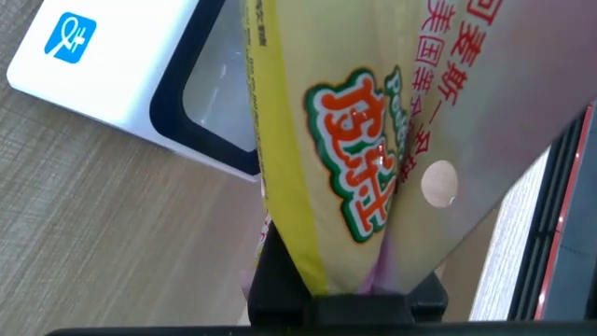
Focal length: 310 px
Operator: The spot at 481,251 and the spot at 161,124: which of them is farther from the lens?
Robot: The spot at 481,251
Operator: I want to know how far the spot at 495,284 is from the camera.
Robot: 23.1 centimeters
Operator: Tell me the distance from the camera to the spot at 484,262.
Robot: 23.4 centimeters
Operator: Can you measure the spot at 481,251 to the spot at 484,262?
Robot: 0.9 centimeters
